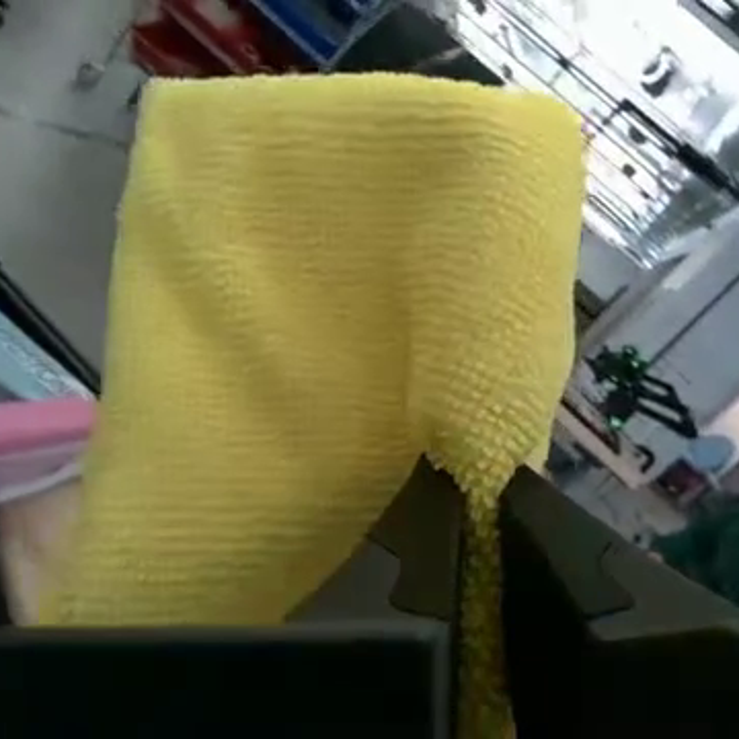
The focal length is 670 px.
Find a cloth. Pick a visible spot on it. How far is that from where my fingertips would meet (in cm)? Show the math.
Where the fingertips would meet: at (480, 485), depth: about 10.9 cm
Cloth: at (325, 327), depth: about 10.2 cm
Forward = object depth - fingertip depth = 10.2 - 10.9 = -0.7 cm
Right of the fingertips: about -2.4 cm
Down from the fingertips: about -2.5 cm
Straight-line distance = sqrt(forward^2 + right^2 + down^2) = sqrt((-0.7)^2 + (-2.4)^2 + (-2.5)^2) = 3.5 cm
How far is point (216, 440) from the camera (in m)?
0.101
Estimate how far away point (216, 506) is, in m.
0.098
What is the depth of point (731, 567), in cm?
141.5
